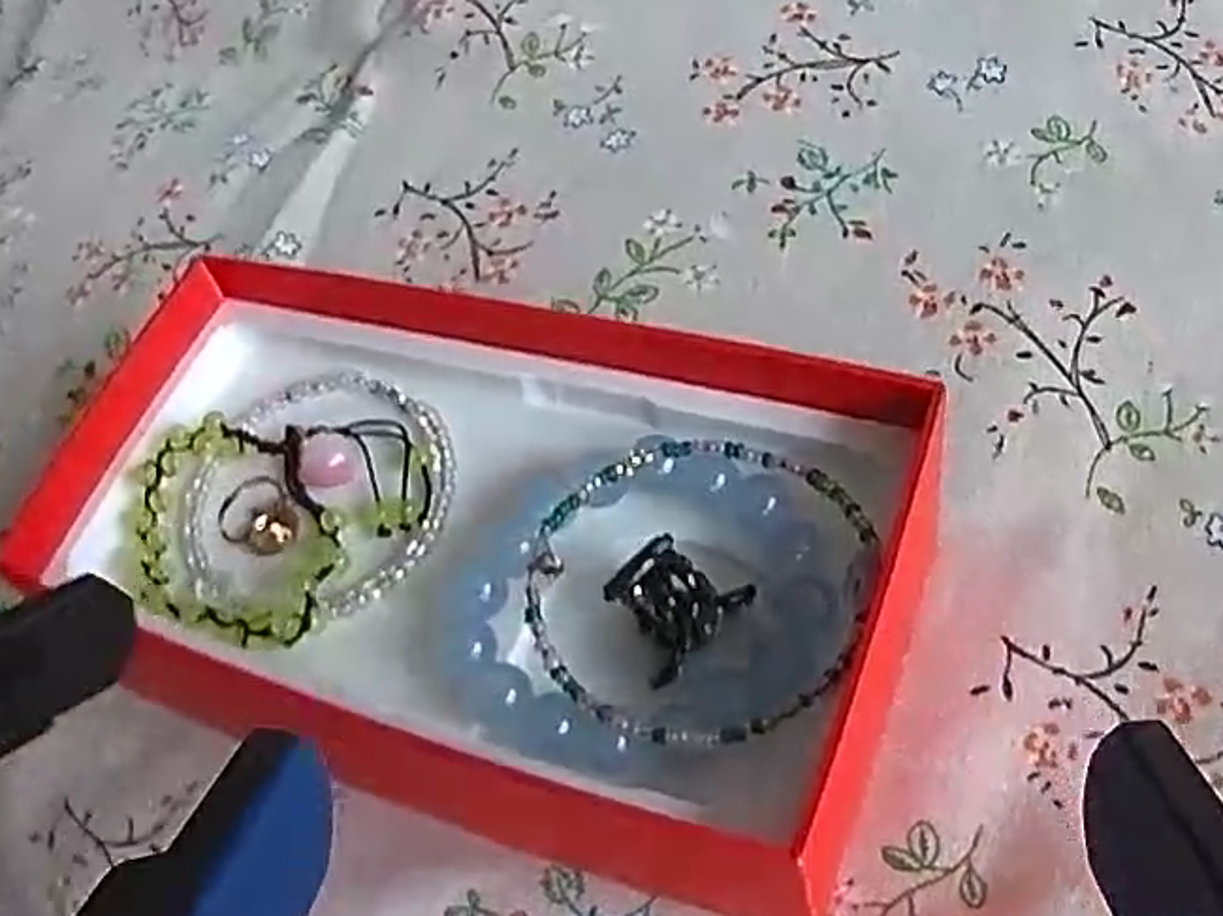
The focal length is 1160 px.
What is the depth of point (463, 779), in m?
0.19
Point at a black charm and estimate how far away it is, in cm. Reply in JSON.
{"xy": [680, 608], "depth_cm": 20.0}
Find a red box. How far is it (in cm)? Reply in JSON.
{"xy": [762, 881], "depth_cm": 17.8}
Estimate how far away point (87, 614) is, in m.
0.15
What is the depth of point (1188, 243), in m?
0.28
